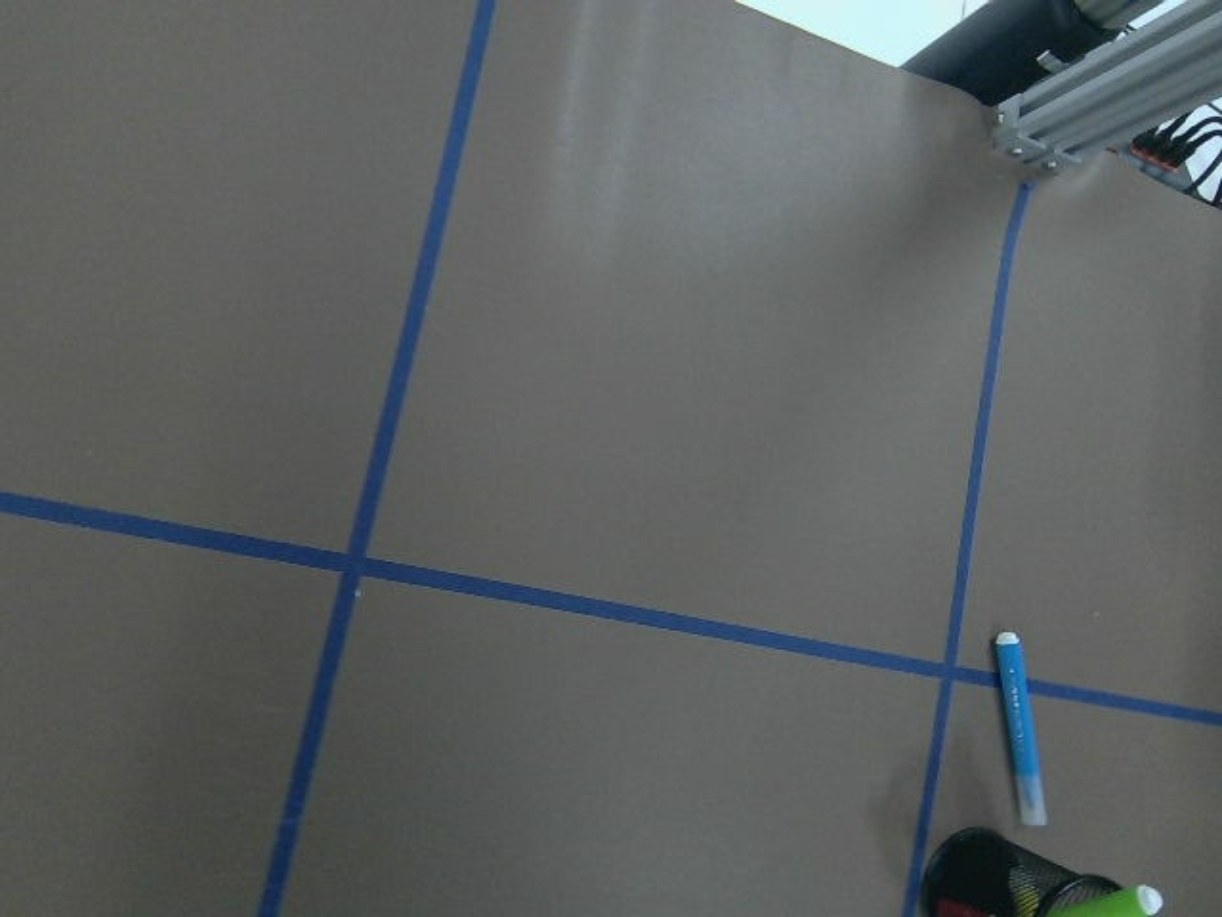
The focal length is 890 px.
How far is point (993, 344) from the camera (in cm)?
63.5
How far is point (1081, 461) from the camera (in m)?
0.656
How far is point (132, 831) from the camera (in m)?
0.444
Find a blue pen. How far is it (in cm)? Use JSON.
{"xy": [1024, 753], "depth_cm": 61.3}
